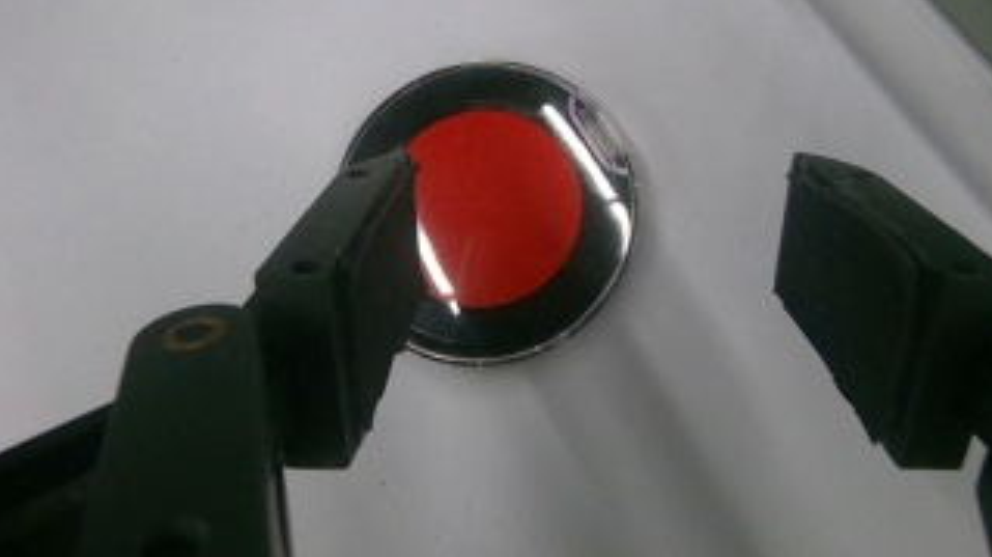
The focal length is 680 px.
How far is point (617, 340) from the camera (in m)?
0.132
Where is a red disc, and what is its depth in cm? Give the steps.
Pixel: (499, 197)
Opposite edges: (488, 111), (510, 300)
Apparent size = sqrt((510 - 488)^2 + (300 - 111)^2) = 190 px
True size ≈ 3.8 cm
Depth = focal length * true size / apparent size = 680 * 3.8 / 190 = 13.6 cm
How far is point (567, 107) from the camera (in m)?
0.136
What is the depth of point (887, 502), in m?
0.121
